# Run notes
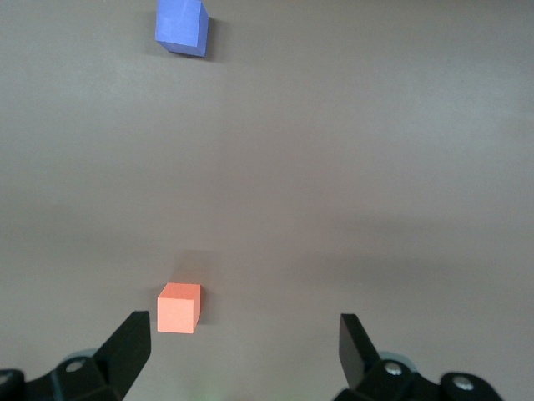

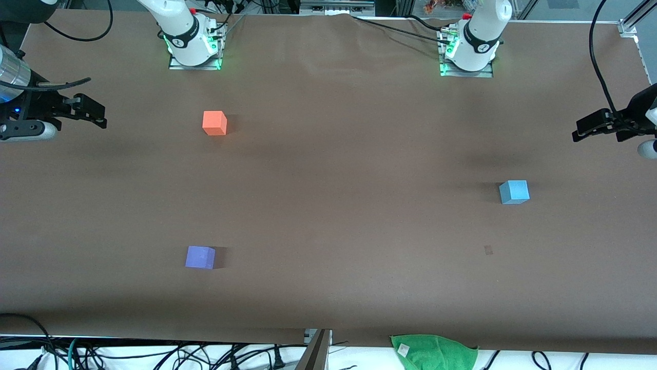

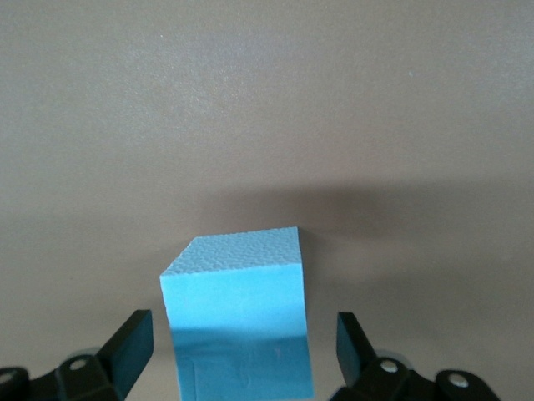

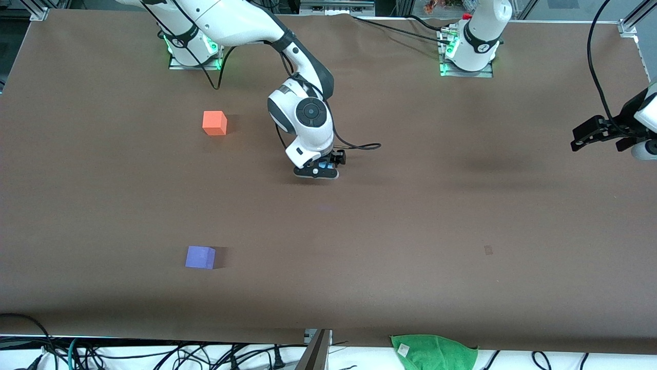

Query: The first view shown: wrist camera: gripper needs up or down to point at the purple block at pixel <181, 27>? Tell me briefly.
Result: Go up to aim at the purple block at pixel <181, 27>.
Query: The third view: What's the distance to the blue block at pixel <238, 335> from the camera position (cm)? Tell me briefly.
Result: It's 12.7 cm away.
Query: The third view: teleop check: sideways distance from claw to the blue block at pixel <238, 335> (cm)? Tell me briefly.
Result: Roughly 0.2 cm to the left.
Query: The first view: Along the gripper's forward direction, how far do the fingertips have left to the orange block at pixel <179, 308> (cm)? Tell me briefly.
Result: Estimated 35.9 cm.
